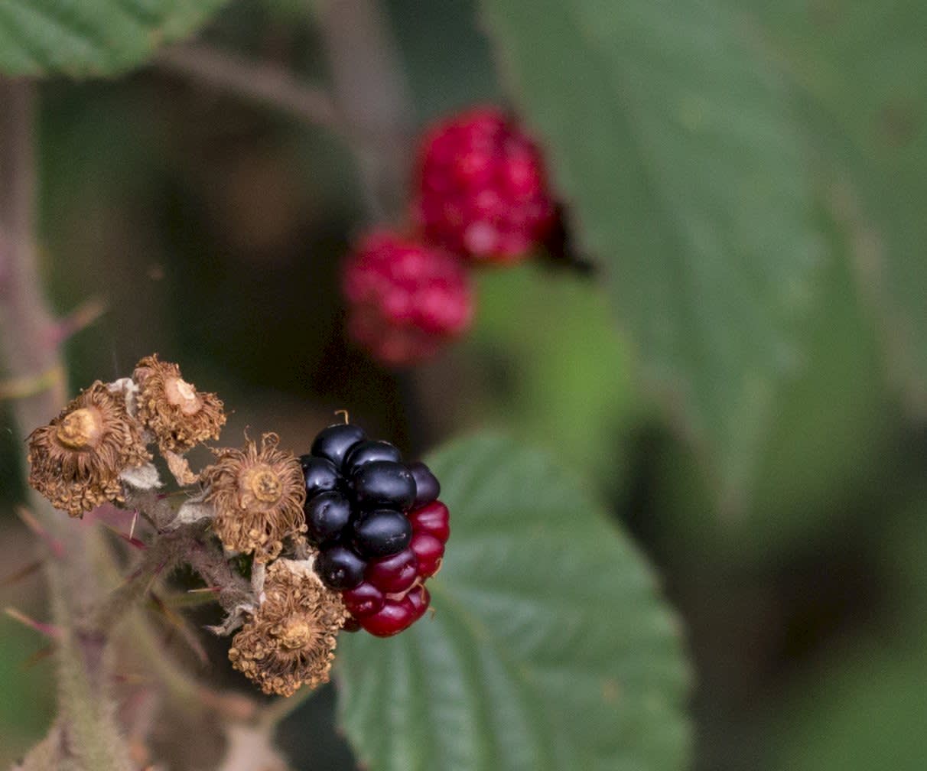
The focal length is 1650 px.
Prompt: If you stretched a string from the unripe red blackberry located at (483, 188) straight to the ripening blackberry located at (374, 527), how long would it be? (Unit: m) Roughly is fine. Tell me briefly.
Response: Close to 0.08 m.

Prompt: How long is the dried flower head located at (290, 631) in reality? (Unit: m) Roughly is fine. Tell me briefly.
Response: Roughly 0.01 m.

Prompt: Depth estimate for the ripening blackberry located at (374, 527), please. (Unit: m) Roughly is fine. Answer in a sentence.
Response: I'd estimate 0.13 m.

